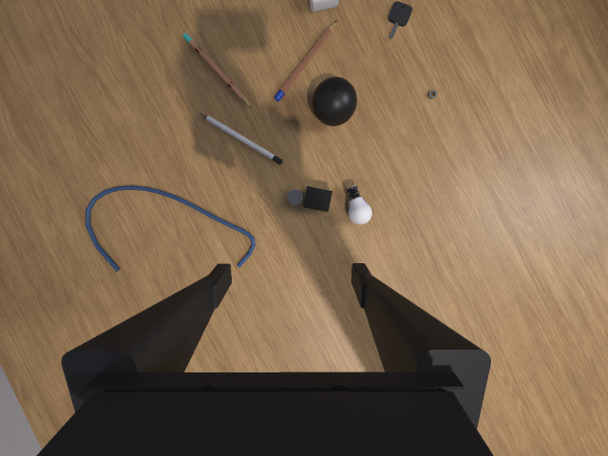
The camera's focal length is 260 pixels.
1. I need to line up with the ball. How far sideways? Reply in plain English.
Close to 0.044 m to the right.
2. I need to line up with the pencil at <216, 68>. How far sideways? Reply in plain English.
Close to 0.112 m to the left.
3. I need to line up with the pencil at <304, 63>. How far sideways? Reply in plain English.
Close to 0.009 m to the right.
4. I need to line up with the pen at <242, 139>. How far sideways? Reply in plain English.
Close to 0.075 m to the left.
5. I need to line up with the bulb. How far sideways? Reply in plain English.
Close to 0.077 m to the right.
